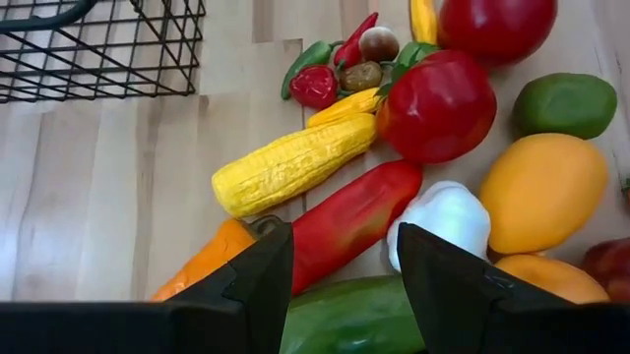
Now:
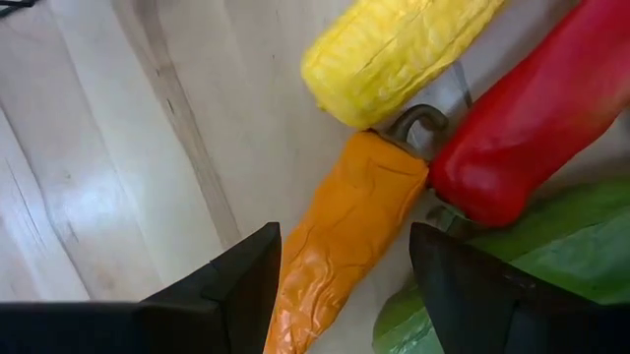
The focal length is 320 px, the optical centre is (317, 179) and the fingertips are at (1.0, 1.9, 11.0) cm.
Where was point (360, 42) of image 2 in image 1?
[240, 173]
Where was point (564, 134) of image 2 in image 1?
[327, 245]
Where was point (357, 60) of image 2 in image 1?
[235, 181]
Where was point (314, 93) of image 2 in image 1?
[214, 190]
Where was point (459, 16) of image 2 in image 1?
[289, 175]
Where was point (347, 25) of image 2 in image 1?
[238, 163]
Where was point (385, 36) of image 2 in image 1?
[251, 174]
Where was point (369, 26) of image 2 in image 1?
[246, 167]
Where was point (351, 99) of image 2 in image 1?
[228, 198]
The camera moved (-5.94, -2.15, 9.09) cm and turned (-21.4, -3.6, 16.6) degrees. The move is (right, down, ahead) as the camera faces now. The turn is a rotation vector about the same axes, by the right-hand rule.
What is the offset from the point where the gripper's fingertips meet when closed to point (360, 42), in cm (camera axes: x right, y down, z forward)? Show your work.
Same point in image 1: (240, 173)
Lens distortion: small
With the camera's turn undone = (240, 173) rotated by (21.4, 3.6, -16.6) degrees = (240, 71)
Shift in x = 240 - 360 = -120 px
Pixels from centre = 240 - 317 = -77 px
Depth = (focal length * move right - pixels from centre * move ahead) / shift = (320 * (-5.94) - (-77) * 9.09) / (-120) = (-1900.8 - (-699.93)) / (-120) = -1200.87 / (-120) = 10.0 cm
Right of the camera = (x - centre x) * depth / focal length = (360 - 317) * 10.0 / 320 = 1.3 cm
Down from the camera = (y - centre y) * depth / focal length = (42 - 179) * 10.0 / 320 = -4.3 cm
From the fingertips = (right, down, depth) - fingertips = (1.3, -4.3, 10.0) - (1.0, 1.9, 11.0) = (0.3, -6.2, -1.0) cm
Between the fingers? no
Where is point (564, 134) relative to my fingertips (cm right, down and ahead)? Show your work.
Same point in image 1: (327, 245)
Lens distortion: small
With the camera's turn undone = (327, 245) rotated by (21.4, 3.6, -16.6) degrees = (348, 117)
Shift in x = 348 - 564 = -216 px
Pixels from centre = 348 - 317 = 31 px
Depth = (focal length * move right - pixels from centre * move ahead) / shift = (320 * (-5.94) - 31 * 9.09) / (-216) = (-1900.8 - 281.79) / (-216) = -2182.59 / (-216) = 10.1 cm
Right of the camera = (x - centre x) * depth / focal length = (564 - 317) * 10.1 / 320 = 7.8 cm
Down from the camera = (y - centre y) * depth / focal length = (134 - 179) * 10.1 / 320 = -1.4 cm
From the fingertips = (right, down, depth) - fingertips = (7.8, -1.4, 10.1) - (1.0, 1.9, 11.0) = (6.8, -3.3, -0.9) cm
Between the fingers? no
